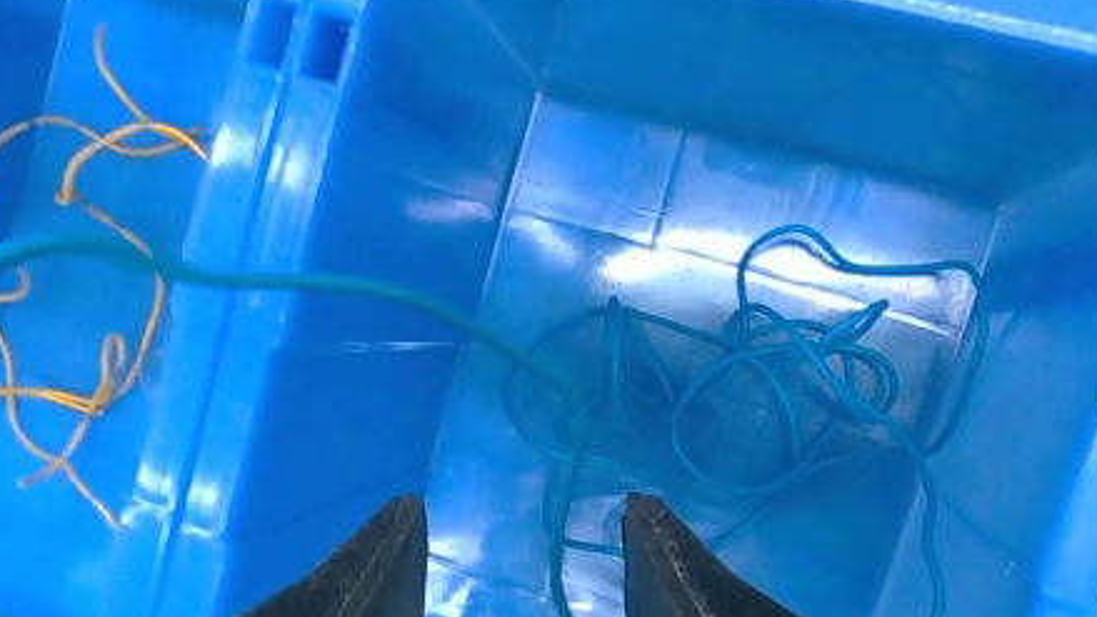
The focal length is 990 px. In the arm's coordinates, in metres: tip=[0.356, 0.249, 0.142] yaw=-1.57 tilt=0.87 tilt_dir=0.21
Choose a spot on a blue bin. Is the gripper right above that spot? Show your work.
Blue bin: pixel (523, 93)
Going straight down, the gripper lands at: (635, 454)
Error right in the image ≈ -0.027 m
Error up in the image ≈ 0.095 m
Image right, in the arm's axes = (cos(yaw), sin(yaw)) = (cos(-1.57), sin(-1.57)) = (0.001, -1.000)
Image up, in the arm's axes = (-sin(yaw), cos(yaw)) = (1.000, 0.001)
Move = error right × image right + error up × image up = -0.027 × (0.001, -1.000) + 0.095 × (1.000, 0.001) = (0.095, 0.027) m
Target = tip + move = (0.356, 0.249) + (0.095, 0.027) = (0.451, 0.276) m
Distance to move = √(0.095² + 0.027²) = 0.099 m
Lined up (within 0.02 m)? 0.099 ≥ 0.02, so no
